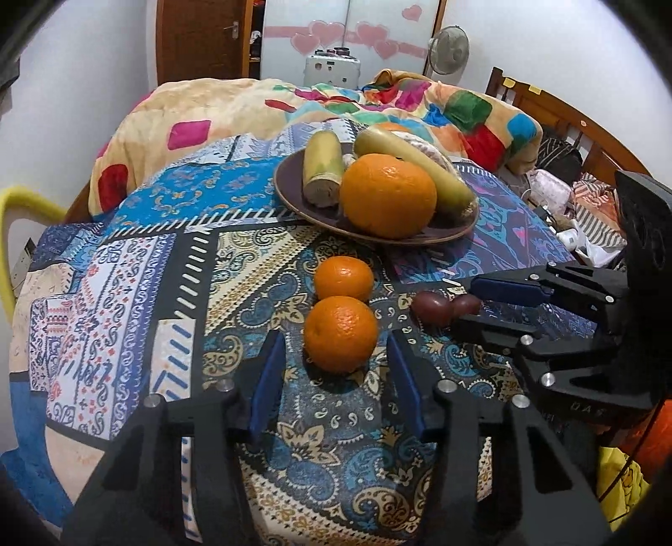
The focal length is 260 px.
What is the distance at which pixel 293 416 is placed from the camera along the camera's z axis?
0.106 m

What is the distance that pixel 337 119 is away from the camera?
1.395ft

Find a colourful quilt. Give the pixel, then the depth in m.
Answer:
(252,105), 0.475 m

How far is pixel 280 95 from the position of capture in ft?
1.992

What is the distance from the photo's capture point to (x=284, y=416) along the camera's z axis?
106mm

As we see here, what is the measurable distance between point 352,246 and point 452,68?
1.987 m

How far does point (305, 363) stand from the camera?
127mm

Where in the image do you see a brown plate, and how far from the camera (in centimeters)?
(294, 198), 20.1 centimeters

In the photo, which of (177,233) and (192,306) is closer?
(192,306)

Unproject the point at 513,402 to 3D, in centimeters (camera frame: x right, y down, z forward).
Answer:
(5.7, 4.3, 6.1)

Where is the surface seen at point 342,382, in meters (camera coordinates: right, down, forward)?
(0.003, 0.056, 0.122)

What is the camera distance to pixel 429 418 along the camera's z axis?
0.064m

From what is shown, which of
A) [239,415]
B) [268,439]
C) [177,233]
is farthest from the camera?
[177,233]

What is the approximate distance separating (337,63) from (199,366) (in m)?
1.802

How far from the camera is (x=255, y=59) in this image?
136.4 centimetres

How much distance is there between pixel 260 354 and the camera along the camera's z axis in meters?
0.095

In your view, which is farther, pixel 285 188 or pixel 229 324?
pixel 285 188

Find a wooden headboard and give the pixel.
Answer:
(559, 114)

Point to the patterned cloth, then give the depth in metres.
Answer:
(139, 269), 0.153 metres

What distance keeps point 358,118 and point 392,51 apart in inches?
68.65

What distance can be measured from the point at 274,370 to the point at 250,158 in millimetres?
249
